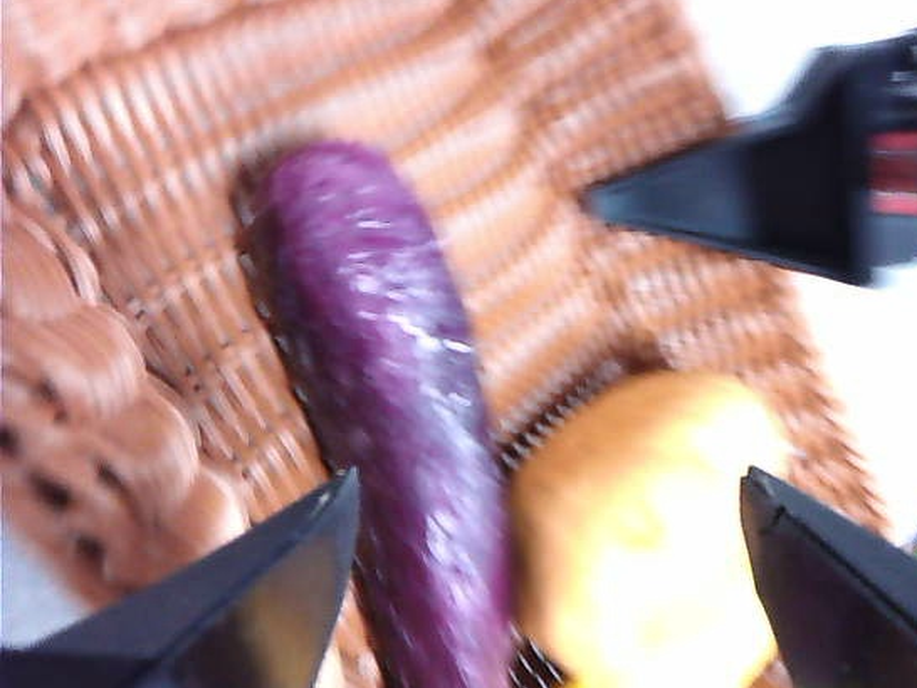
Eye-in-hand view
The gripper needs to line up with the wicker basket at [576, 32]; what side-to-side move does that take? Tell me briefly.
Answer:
That's 0.8 centimeters to the right.
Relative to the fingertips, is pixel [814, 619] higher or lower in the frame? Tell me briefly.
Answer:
In the frame, pixel [814, 619] appears lower than the fingertips.
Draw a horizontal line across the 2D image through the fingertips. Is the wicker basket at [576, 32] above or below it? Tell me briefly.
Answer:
In the 2D image, the wicker basket at [576, 32] is above the fingertips.
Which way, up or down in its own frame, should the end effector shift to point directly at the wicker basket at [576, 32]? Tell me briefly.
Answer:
Move up.
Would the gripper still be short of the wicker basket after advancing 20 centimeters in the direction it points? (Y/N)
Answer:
N.
